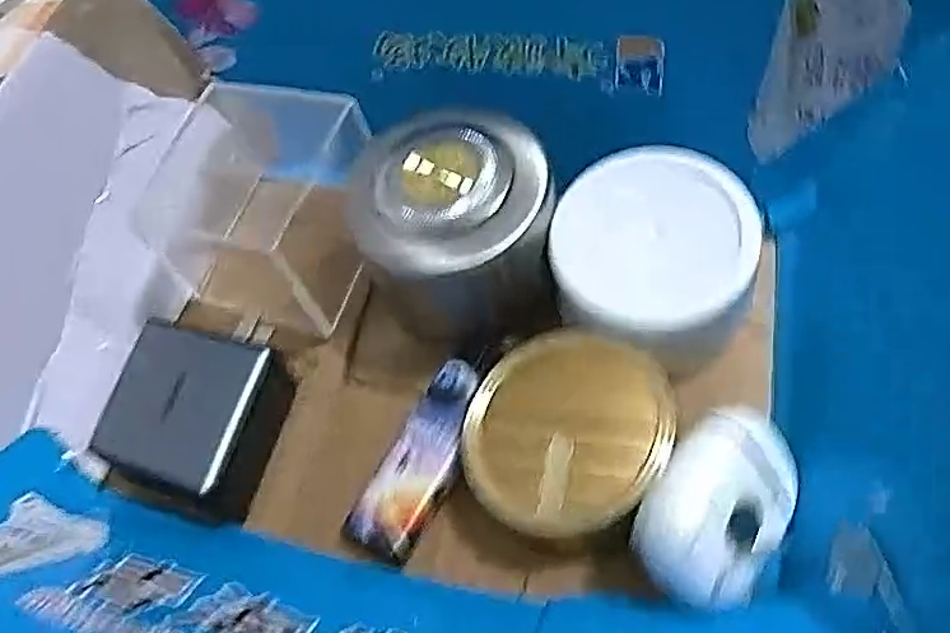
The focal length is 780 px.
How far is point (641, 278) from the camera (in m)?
0.229
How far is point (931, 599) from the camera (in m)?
0.165
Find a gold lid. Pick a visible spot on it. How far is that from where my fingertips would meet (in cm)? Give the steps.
Where the fingertips would meet: at (549, 627), depth ≈ 13.1 cm
Gold lid: at (568, 433), depth ≈ 22.7 cm
Forward = object depth - fingertip depth = 22.7 - 13.1 = 9.6 cm
Right of the fingertips ≈ 0.5 cm
Down from the fingertips ≈ -3.2 cm
Straight-line distance = √(forward² + right² + down²) = √(9.6² + 0.5² + (-3.2)²) = 10.1 cm
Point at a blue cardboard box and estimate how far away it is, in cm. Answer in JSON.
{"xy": [928, 348], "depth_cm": 18.9}
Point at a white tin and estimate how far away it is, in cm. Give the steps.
Position in the image: (655, 252)
Opposite edges: (553, 212), (755, 275)
Size in the image = √((755 - 553)² + (275 - 212)²) = 212 px
Real size ≈ 6.5 cm
Depth = focal length × real size / size in the image = 780 × 6.5 / 212 = 23.9 cm
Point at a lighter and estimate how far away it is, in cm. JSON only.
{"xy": [406, 462], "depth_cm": 24.7}
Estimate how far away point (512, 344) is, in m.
0.269
